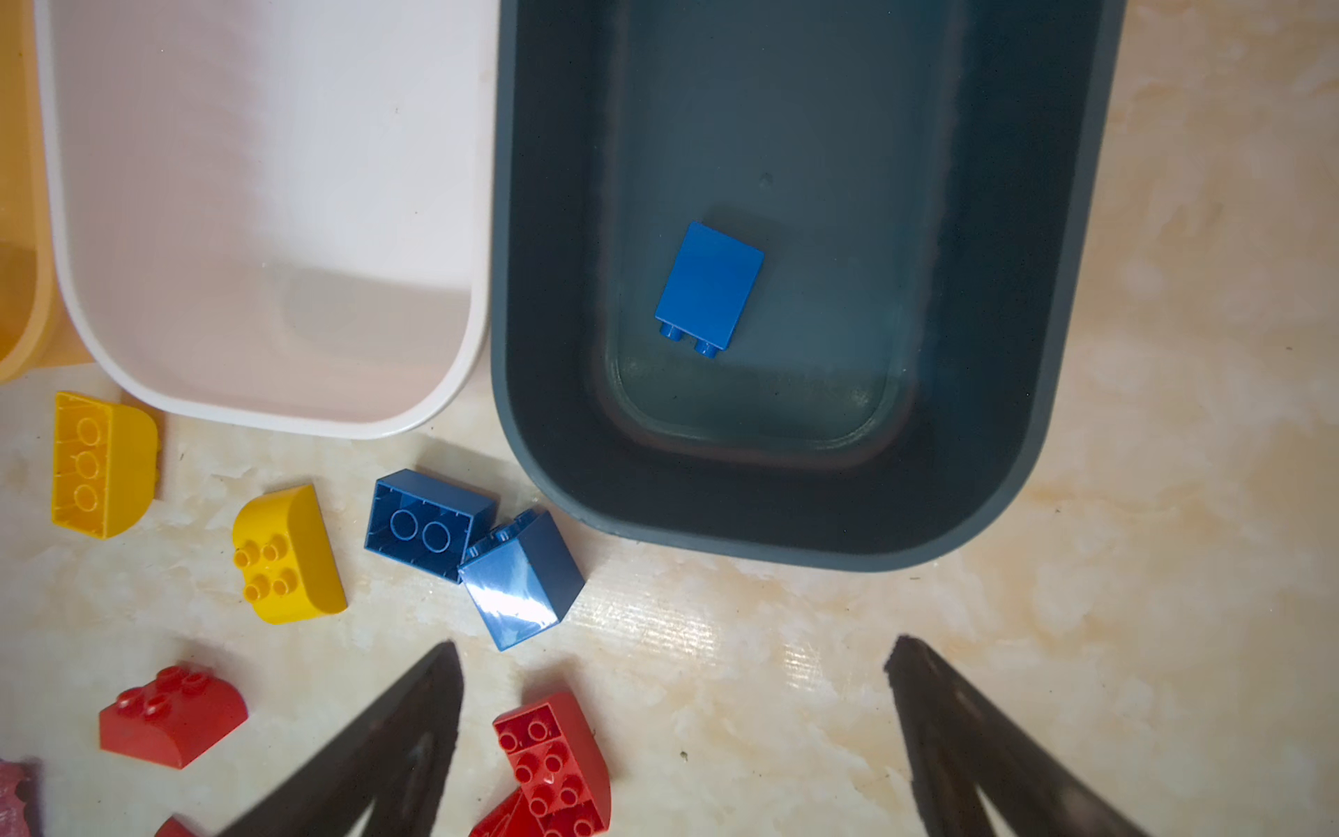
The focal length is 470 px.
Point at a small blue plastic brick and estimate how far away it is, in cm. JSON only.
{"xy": [718, 266], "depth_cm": 18.1}
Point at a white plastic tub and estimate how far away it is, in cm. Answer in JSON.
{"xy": [272, 141], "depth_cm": 21.7}
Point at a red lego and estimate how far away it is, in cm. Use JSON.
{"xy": [164, 722], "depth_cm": 23.2}
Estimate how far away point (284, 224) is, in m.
0.221
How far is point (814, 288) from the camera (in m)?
0.193
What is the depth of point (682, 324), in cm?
18.6
